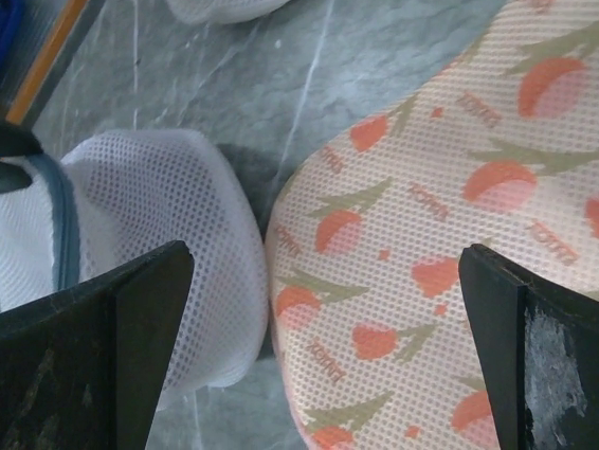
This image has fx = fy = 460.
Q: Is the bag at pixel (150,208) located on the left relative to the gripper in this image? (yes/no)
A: yes
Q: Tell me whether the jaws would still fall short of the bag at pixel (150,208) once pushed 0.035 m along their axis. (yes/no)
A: yes
